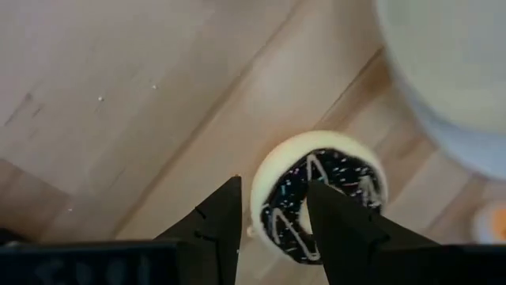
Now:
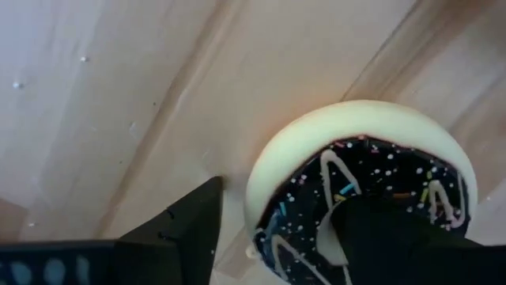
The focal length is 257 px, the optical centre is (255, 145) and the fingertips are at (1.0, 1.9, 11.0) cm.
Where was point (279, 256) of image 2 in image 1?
[276, 224]
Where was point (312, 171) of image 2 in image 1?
[302, 166]
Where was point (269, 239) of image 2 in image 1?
[272, 212]
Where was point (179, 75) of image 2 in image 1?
[215, 103]
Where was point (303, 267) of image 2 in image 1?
[290, 234]
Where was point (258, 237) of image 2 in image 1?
[264, 210]
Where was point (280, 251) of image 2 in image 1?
[277, 220]
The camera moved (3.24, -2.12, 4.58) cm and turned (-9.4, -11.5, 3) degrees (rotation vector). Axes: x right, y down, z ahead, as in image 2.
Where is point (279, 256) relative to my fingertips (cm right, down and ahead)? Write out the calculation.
Match in image 1: (276, 224)
Lens distortion: small
Corrected for the turn = (276, 224) rotated by (9.4, 11.5, -3) degrees = (331, 179)
Parallax in y = 179 − 256 = -77 px
Pixels from centre = 179 − 145 = 34 px
Depth = (focal length × move down − pixels from centre × move ahead) / parallax = (257 × (-2.12) − 34 × 4.58) / (-77) = (-544.84 − 155.72) / (-77) = -700.56 / (-77) = 9.1 cm
Right of the camera = (x − centre x) × depth / focal length = (279 − 255) × 9.1 / 257 = 0.8 cm
Down from the camera = (y − centre y) × depth / focal length = (256 − 145) × 9.1 / 257 = 3.9 cm
Offset = (right, down, depth) − fingertips = (0.8, 3.9, 9.1) − (1.0, 1.9, 11.0) = (-0.2, 2.0, -1.9) cm
Between the fingers? maybe
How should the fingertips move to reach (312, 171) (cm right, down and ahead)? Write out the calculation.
Match in image 1: (302, 166)
Lens distortion: small
Corrected for the turn = (302, 166) rotated by (9.4, 11.5, -3) degrees = (358, 120)
Parallax in y = 120 − 171 = -51 px
Pixels from centre = 120 − 145 = -25 px
Depth = (focal length × move down − pixels from centre × move ahead) / parallax = (257 × (-2.12) − (-25) × 4.58) / (-51) = (-544.84 − (-114.5)) / (-51) = -430.34 / (-51) = 8.4 cm
Right of the camera = (x − centre x) × depth / focal length = (312 − 255) × 8.4 / 257 = 1.9 cm
Down from the camera = (y − centre y) × depth / focal length = (171 − 145) × 8.4 / 257 = 0.8 cm
Offset = (right, down, depth) − fingertips = (1.9, 0.8, 8.4) − (1.0, 1.9, 11.0) = (0.9, -1.1, -2.6) cm
Between the fingers? no
